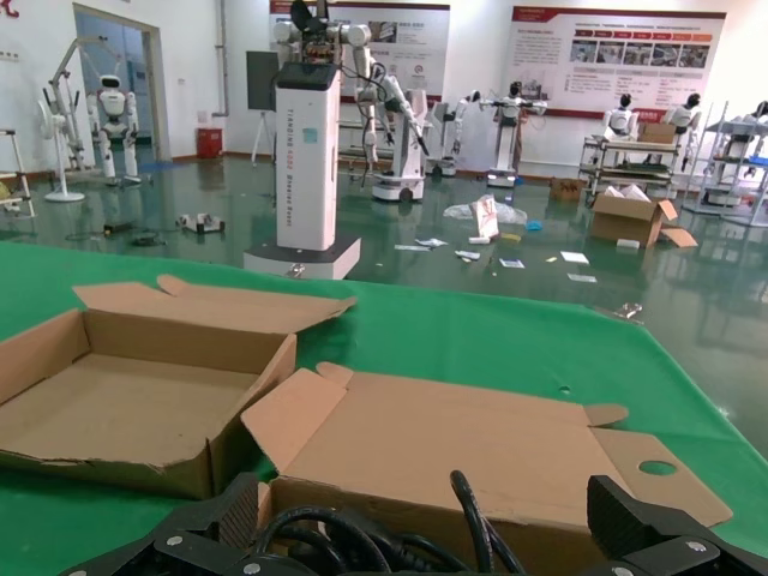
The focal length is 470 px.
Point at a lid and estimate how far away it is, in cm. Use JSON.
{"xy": [324, 426], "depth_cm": 37.6}
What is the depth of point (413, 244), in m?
3.907
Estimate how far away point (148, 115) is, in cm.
630.6
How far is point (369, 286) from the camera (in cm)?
77.9
